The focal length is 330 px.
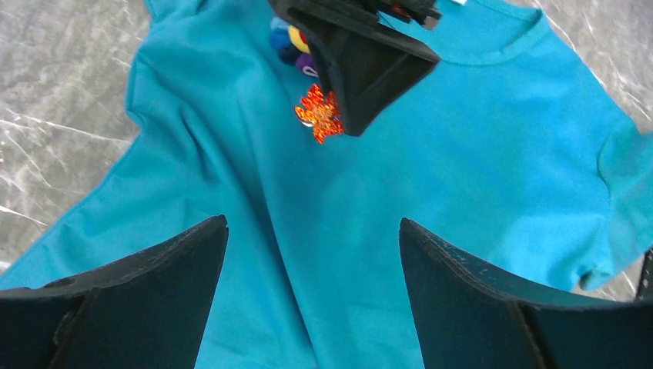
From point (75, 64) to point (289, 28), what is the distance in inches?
6.88

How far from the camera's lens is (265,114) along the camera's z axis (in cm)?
26.2

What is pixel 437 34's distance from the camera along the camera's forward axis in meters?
0.308

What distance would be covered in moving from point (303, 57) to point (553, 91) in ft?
0.771

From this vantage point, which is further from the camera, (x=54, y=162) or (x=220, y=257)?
(x=54, y=162)

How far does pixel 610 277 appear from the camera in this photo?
29.1 cm

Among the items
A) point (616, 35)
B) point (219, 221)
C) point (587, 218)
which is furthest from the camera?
point (616, 35)

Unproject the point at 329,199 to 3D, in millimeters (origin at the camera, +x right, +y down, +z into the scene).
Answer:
(3, 10, 268)

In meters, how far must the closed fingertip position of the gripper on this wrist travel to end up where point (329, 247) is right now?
0.111

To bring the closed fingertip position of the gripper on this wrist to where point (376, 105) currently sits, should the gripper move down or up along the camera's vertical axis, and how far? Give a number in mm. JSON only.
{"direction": "up", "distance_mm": 71}

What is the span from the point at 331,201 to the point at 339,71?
0.111 metres

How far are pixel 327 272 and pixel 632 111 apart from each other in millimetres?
343

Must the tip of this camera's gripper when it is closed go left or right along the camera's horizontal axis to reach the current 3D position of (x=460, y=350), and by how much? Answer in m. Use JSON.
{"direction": "right", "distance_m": 0.039}

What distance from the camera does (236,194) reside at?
0.815 ft

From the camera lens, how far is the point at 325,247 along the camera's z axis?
25.5 centimetres

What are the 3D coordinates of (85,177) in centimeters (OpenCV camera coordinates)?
(-18.3, -0.7, 25.2)

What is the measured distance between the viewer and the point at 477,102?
0.300 metres

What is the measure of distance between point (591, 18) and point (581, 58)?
5.5 centimetres

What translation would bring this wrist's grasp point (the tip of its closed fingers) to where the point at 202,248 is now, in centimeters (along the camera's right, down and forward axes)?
(-3.9, 0.5, -2.9)

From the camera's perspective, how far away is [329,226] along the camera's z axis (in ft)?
0.861

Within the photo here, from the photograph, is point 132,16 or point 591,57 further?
point 591,57

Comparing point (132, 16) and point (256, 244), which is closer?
point (256, 244)

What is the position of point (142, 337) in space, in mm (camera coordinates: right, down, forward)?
(-45, 37, 81)

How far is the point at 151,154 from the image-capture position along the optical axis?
0.735 feet

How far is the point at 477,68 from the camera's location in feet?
1.007

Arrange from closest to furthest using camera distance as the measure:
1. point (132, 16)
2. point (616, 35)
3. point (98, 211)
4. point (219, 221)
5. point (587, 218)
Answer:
point (219, 221), point (98, 211), point (587, 218), point (132, 16), point (616, 35)

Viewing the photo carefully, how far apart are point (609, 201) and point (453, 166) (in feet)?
0.395
